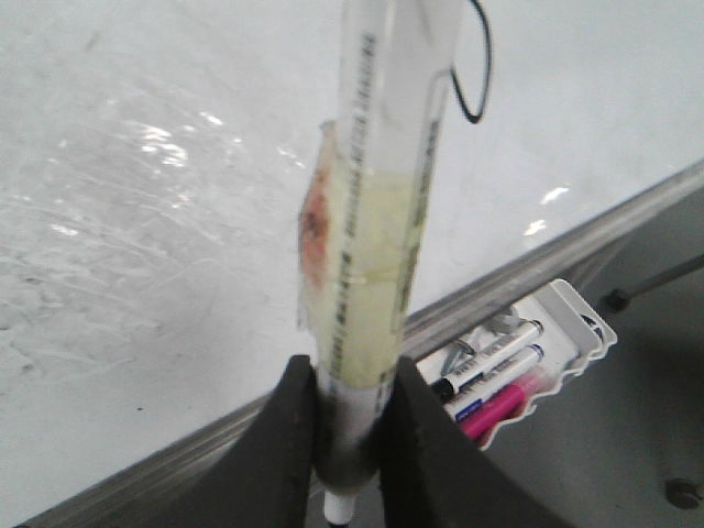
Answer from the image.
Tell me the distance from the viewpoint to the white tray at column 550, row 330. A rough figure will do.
Close to 48 cm.
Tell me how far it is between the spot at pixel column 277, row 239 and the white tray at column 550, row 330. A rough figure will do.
~36 cm
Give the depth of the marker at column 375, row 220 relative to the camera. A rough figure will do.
About 8 cm from the camera.
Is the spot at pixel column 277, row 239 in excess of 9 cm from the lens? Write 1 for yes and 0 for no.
1
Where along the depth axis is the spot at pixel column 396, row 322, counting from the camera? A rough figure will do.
Somewhere near 10 cm.
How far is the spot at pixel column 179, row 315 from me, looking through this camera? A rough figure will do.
About 17 cm from the camera.
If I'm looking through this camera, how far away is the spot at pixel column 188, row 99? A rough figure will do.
Depth: 17 cm.
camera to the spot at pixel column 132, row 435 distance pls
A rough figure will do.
I'd say 17 cm.
